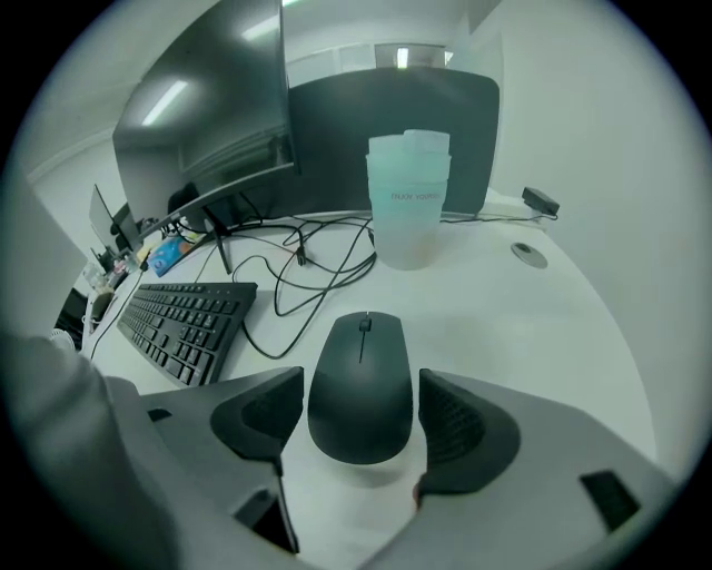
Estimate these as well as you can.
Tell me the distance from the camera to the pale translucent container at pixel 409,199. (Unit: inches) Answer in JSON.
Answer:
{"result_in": 5.6}
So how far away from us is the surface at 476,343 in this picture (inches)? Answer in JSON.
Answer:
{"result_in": 5.0}
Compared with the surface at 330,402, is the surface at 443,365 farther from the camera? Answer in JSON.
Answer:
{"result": true}
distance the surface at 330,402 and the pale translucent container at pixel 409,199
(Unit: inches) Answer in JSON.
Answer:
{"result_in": 6.7}
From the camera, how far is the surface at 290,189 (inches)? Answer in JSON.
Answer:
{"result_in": 11.4}
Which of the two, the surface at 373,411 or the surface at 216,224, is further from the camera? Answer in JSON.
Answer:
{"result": "surface at 216,224"}
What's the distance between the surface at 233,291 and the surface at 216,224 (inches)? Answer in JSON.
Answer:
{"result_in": 13.6}
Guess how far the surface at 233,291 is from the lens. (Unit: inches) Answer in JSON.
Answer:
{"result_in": 6.5}
